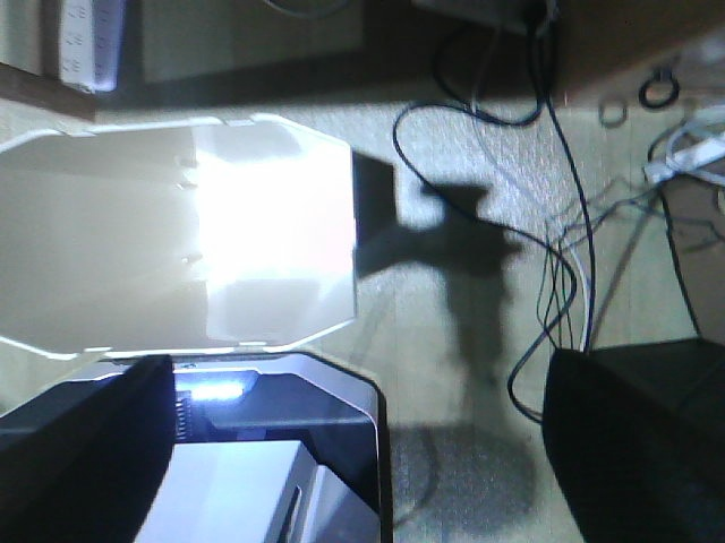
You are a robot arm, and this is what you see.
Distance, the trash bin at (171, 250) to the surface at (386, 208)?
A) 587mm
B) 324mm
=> B
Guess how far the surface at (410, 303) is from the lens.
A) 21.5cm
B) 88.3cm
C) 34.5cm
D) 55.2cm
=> B
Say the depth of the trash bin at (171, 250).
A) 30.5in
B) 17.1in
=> A
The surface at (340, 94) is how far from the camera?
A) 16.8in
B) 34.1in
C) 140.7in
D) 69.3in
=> B
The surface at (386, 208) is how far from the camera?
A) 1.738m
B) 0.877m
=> B
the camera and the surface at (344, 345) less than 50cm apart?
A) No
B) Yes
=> A
